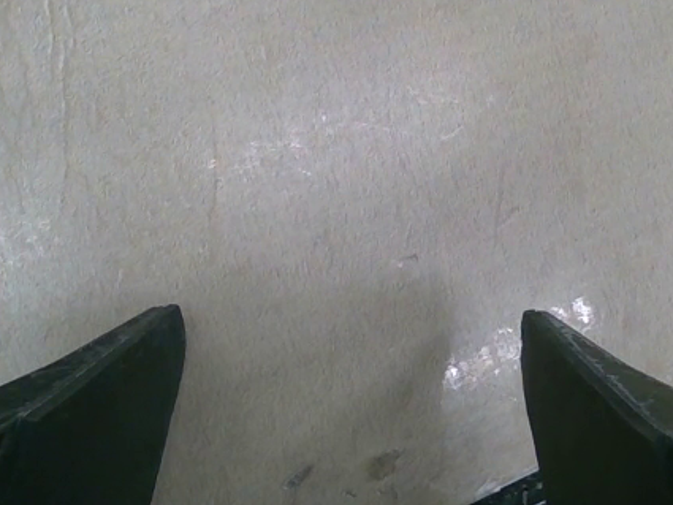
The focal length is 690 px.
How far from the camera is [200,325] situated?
16.0 centimetres

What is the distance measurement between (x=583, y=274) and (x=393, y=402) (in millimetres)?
61

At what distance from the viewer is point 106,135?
0.513ft

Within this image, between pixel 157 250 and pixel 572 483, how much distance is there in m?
0.100

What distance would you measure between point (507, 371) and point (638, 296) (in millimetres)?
44

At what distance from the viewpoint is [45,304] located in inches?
6.05

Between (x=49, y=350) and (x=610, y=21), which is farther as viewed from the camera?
(x=610, y=21)

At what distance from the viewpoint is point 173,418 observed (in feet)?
0.521

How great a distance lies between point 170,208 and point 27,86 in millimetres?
41

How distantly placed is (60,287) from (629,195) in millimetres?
146

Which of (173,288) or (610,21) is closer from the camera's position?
(173,288)

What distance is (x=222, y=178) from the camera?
161mm

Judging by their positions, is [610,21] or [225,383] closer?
[225,383]

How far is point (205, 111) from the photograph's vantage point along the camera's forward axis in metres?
0.161

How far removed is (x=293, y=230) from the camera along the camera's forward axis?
0.165 metres

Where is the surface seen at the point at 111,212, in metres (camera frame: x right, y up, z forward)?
(-0.050, 0.009, 0.156)

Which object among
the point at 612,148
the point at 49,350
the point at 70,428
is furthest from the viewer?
the point at 612,148

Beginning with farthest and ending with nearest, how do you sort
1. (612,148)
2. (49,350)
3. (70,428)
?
(612,148), (49,350), (70,428)

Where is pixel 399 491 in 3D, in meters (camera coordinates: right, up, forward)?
(0.016, -0.058, 0.169)

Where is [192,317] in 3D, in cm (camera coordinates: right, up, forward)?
(-3.3, -1.5, 16.0)

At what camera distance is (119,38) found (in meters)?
0.157

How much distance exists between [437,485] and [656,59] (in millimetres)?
131

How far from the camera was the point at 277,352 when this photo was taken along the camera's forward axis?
16.4cm
